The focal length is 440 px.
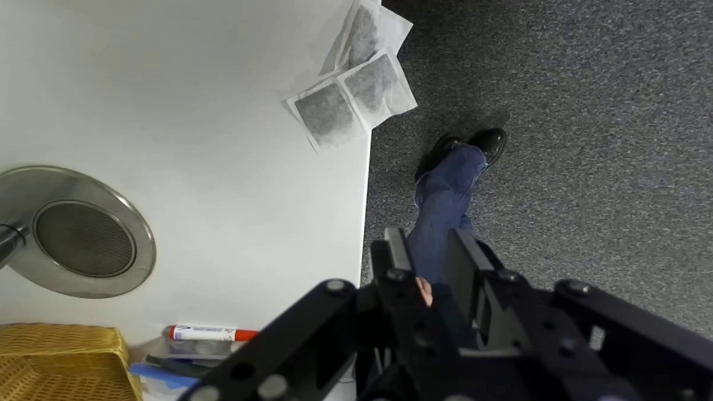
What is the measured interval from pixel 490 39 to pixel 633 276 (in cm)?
145.4

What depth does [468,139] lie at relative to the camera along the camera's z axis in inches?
69.46

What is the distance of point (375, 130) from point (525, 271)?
1082mm

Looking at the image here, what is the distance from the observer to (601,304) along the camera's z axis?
11.8 cm

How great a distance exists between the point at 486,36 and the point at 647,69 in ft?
2.033

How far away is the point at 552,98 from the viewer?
1.686 meters

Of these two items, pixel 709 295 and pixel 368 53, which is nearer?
pixel 368 53

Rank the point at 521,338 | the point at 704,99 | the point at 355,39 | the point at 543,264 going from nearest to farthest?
the point at 521,338
the point at 355,39
the point at 704,99
the point at 543,264

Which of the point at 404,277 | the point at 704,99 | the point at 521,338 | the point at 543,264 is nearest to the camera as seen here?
the point at 521,338

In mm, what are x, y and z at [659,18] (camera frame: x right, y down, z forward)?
(1044, -626, 1532)

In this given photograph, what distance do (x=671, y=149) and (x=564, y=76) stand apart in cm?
60.0

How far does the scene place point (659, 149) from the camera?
5.938ft

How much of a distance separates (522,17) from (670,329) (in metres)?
1.644

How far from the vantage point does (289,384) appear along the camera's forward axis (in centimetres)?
8.9

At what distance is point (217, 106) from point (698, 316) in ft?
9.049

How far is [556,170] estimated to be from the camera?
185.4 cm

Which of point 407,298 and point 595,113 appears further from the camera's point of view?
point 595,113

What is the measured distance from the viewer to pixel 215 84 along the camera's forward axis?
48.2cm

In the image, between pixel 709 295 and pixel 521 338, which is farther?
pixel 709 295

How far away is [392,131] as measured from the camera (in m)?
1.727

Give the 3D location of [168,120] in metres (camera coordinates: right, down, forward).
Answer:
(-0.217, -0.092, 0.505)

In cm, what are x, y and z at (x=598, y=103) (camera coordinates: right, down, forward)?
(93.2, -37.1, 170.0)

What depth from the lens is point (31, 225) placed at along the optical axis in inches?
23.09
